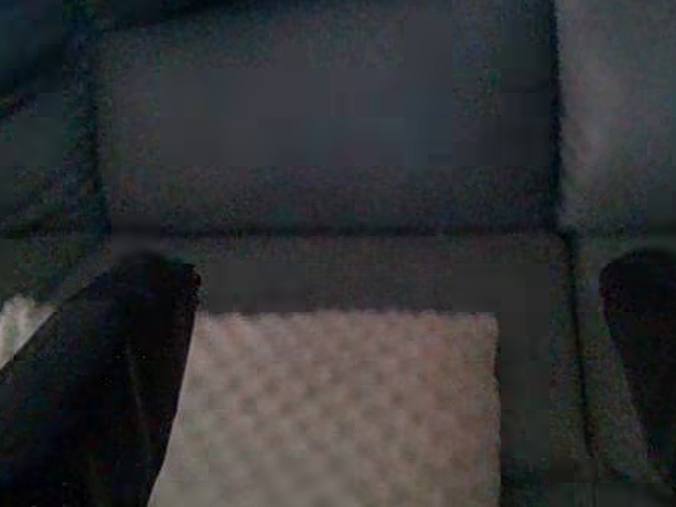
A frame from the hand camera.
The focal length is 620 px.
<question>What is the distance between pixel (364, 12) and pixel (646, 212), measured point to point? [cm] Answer in JSON.</question>
<answer>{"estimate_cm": 33.1}</answer>
<question>From where this photo was taken, how far away is pixel (314, 413)? [cm] Answer in JSON.</question>
<answer>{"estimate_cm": 41.7}</answer>
<question>depth from camera for pixel (98, 76)
[cm] Answer in JSON.</question>
<answer>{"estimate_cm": 71.6}</answer>
<question>Say how far pixel (314, 413) is from pixel (334, 178). [cm] Answer in JSON.</question>
<answer>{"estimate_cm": 28.9}</answer>
